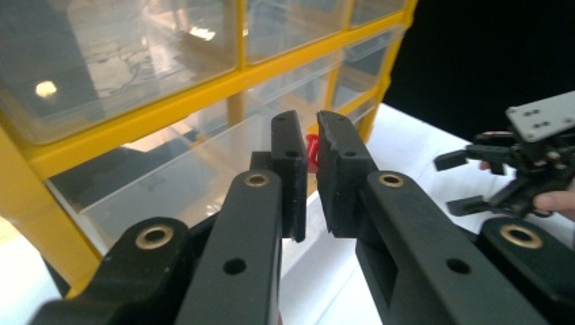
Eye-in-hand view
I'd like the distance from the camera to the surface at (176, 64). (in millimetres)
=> It's about 154 mm away.
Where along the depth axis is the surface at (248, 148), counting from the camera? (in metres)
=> Looks like 0.210 m.
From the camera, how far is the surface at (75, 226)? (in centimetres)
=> That's 14.4 cm.
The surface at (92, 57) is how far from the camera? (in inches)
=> Roughly 4.8 in.
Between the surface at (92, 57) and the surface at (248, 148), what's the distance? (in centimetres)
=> Estimated: 10.8 cm.
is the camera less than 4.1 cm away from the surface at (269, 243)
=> Nope.
